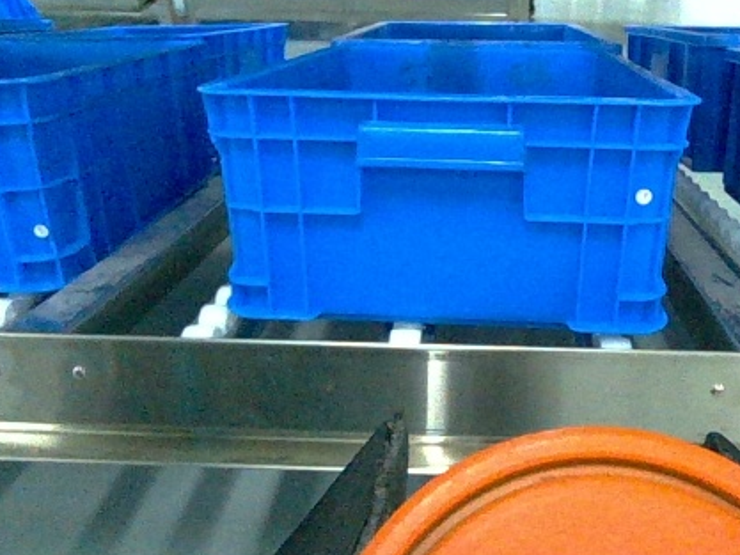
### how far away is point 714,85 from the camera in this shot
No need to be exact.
84 centimetres

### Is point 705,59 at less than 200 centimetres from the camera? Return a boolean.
true

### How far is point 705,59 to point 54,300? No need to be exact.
76 centimetres

